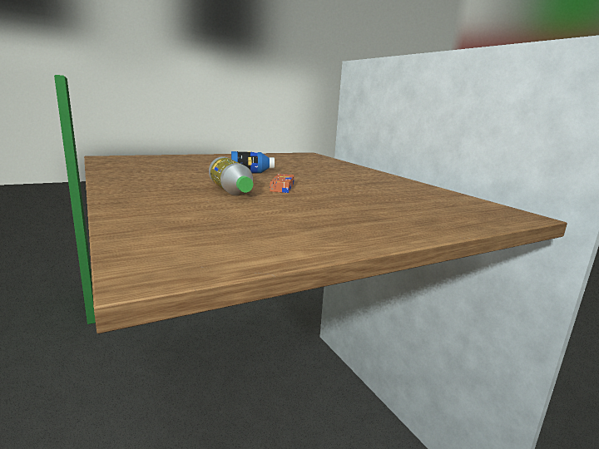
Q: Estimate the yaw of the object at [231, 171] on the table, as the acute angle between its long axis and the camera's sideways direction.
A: ~62°
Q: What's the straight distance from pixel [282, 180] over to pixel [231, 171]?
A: ~13.1 cm
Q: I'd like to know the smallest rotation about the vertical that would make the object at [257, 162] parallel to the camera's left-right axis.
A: ~11°
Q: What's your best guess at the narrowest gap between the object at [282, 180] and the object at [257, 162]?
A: ~9.8 cm
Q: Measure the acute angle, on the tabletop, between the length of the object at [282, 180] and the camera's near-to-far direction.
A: ~5°
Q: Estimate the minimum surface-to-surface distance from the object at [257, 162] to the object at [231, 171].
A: ~11.8 cm
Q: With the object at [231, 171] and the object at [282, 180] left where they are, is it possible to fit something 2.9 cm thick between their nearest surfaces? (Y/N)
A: Y
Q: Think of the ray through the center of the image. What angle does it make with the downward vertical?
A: ~72°
